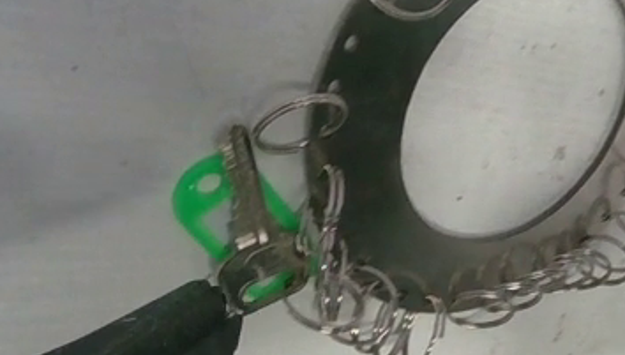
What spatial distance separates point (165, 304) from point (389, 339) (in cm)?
12.5

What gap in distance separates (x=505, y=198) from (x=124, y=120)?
0.395 feet

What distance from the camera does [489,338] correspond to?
10.53 inches

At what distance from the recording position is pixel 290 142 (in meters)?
0.191

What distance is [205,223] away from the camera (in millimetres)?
191

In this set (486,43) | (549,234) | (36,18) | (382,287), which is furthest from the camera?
(549,234)

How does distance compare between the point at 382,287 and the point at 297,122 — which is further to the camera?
the point at 382,287

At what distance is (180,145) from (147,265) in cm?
3.2

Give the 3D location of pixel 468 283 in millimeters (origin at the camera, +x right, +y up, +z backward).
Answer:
(51, -35, -246)

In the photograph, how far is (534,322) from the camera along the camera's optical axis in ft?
0.903

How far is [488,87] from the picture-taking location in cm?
21.0

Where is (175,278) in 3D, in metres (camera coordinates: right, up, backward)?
(-0.033, -0.025, -0.196)

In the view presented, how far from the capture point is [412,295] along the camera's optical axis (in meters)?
0.236

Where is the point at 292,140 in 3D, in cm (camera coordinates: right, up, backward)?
(-0.4, 0.9, -19.1)

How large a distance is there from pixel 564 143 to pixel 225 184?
0.366 ft

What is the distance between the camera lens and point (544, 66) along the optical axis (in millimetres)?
216

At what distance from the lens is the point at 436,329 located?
0.805ft

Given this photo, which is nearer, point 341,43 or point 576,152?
point 341,43

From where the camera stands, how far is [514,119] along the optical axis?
0.725ft

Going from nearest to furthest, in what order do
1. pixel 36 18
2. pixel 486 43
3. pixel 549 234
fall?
pixel 36 18 < pixel 486 43 < pixel 549 234

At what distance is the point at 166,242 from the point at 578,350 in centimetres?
18.9

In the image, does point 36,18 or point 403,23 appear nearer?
point 36,18

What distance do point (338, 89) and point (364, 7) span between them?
21 millimetres
